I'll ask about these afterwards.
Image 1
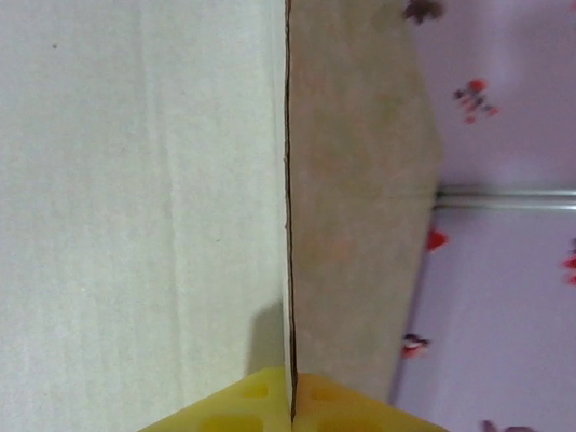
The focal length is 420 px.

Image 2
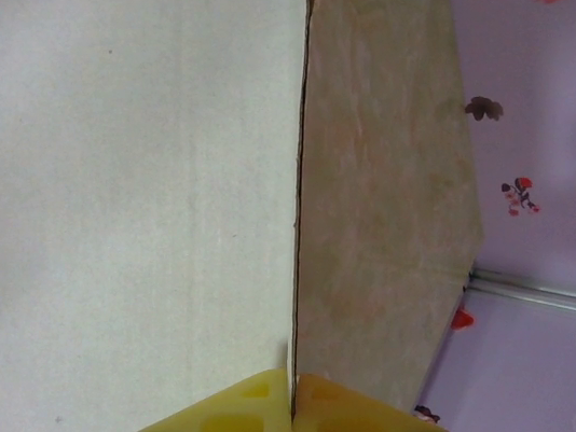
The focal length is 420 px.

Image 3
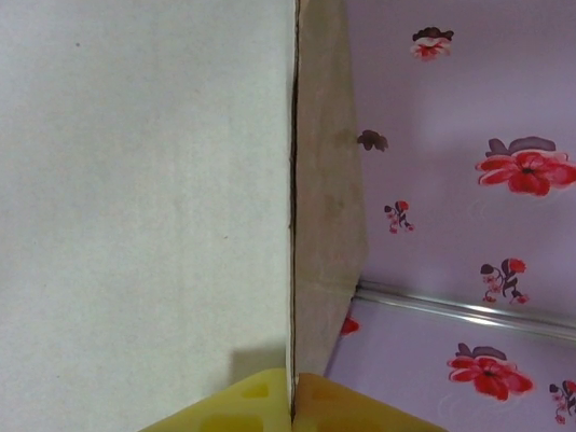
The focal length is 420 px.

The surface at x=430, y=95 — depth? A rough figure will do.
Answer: 51 cm
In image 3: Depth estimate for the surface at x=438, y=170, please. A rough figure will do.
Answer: 57 cm
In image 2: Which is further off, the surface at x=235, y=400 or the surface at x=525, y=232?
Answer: the surface at x=525, y=232
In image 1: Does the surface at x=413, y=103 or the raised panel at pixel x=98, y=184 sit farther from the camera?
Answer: the surface at x=413, y=103
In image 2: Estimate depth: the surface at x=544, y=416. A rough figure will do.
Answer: 53 cm
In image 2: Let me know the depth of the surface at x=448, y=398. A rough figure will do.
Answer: 60 cm
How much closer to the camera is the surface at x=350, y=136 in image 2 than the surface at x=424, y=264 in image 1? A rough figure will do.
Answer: 33 cm
